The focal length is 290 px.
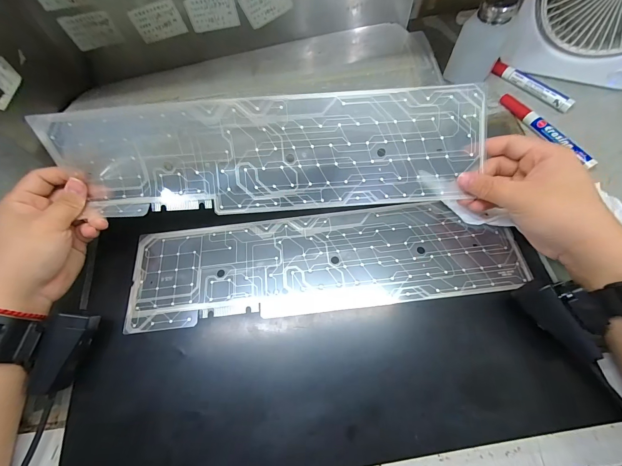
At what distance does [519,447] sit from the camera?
9.45 inches

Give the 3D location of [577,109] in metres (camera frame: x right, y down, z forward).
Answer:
(0.364, -0.169, 0.398)

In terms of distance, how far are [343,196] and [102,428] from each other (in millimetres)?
317

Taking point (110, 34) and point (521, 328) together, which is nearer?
point (521, 328)

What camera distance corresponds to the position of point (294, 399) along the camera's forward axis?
25.9 centimetres

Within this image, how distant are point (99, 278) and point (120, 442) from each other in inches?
6.70

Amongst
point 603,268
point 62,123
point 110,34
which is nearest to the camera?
point 603,268

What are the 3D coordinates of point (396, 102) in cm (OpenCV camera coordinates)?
(8.4, -13.0, 28.8)

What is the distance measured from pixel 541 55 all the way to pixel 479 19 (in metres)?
0.122

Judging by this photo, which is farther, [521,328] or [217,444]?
[521,328]

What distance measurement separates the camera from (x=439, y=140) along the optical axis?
0.296 metres

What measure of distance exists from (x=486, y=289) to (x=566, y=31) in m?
0.360

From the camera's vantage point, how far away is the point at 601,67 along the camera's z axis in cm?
38.8

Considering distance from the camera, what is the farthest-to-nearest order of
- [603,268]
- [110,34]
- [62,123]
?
[110,34] → [62,123] → [603,268]

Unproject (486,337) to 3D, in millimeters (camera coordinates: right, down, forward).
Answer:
(167, 100, 278)

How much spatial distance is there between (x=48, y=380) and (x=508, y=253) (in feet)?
1.484

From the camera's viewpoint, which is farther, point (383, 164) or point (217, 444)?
point (383, 164)

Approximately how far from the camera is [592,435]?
0.241 m

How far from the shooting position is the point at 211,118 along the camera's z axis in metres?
0.285

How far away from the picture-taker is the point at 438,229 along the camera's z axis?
0.328m

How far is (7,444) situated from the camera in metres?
0.244

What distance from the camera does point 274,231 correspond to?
0.337m

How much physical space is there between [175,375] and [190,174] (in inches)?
7.85
